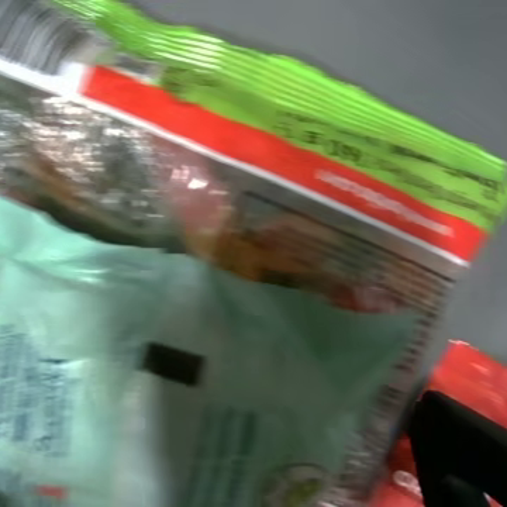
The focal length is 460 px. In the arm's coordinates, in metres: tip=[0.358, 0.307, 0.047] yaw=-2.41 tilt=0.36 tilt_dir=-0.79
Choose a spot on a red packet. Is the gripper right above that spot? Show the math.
Red packet: pixel (506, 396)
Spot straight below the gripper: (184, 368)
Gap right in the image ≈ 0.086 m
Gap up in the image ≈ -0.006 m
Image right, in the arm's axes = (cos(yaw), sin(yaw)) = (cos(-2.41), sin(-2.41)) = (-0.744, -0.668)
Image up, in the arm's axes = (-sin(yaw), cos(yaw)) = (0.668, -0.744)
Move = gap right × image right + gap up × image up = 0.086 × (-0.744, -0.668) + (-0.006) × (0.668, -0.744) = (-0.068, -0.053) m
Target = tip + move = (0.358, 0.307) + (-0.068, -0.053) = (0.290, 0.254) m
Length of the move = √((-0.068)² + (-0.053)²) = 0.086 m
Lined up (within 0.02 m)? 0.086 ≥ 0.02, so no
